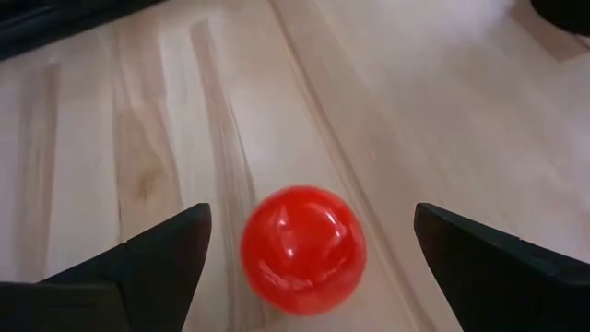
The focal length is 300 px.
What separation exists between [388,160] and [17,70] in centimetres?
31.9

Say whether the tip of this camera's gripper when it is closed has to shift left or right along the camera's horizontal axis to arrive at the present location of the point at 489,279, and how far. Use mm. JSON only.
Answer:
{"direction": "right", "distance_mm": 38}

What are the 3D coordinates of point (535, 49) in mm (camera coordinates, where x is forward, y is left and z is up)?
(184, -150, 72)

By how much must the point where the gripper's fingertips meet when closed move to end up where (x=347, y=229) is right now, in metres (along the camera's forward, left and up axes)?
(0.010, -0.011, -0.007)

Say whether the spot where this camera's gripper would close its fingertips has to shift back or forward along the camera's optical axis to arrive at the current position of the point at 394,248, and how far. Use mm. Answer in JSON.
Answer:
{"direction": "forward", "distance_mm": 38}

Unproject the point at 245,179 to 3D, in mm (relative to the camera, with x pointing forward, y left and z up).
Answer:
(178, 28, -8)

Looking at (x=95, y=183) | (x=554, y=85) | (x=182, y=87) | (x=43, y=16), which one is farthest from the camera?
(x=43, y=16)

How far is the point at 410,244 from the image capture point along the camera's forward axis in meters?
0.147

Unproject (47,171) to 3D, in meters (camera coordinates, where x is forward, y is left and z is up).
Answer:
(0.206, 0.170, -0.004)

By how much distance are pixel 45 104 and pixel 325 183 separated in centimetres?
23.3

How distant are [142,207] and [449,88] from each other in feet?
0.656

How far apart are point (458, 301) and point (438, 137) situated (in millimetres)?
106

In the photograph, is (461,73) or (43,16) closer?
(461,73)

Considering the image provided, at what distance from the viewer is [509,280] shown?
0.067m

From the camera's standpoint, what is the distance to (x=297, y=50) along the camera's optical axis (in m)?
0.216

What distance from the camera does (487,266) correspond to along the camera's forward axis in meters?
0.074

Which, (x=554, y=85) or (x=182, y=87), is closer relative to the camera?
(x=554, y=85)

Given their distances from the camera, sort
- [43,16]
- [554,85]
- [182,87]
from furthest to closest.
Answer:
[43,16] → [182,87] → [554,85]

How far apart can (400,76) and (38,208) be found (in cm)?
25.0

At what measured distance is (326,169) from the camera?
172 millimetres

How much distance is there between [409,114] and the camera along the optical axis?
0.586 ft

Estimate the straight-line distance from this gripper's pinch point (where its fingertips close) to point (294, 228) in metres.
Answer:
0.015

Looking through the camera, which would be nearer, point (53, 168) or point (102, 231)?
point (102, 231)

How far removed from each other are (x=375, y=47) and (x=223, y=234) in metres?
0.157

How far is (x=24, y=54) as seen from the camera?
0.883ft

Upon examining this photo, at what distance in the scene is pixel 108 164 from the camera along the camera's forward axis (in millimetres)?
200

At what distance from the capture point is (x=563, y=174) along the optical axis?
0.149 meters
